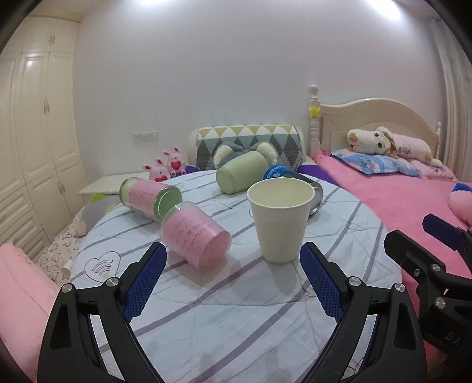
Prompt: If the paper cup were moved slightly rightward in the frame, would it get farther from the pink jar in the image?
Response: yes

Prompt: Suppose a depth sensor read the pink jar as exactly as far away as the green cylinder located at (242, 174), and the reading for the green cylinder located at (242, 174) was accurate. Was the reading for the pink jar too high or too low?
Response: too high

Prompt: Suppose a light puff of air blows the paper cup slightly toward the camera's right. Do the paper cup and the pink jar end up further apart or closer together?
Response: further apart

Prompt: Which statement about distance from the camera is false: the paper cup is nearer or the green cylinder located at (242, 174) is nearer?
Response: the green cylinder is nearer

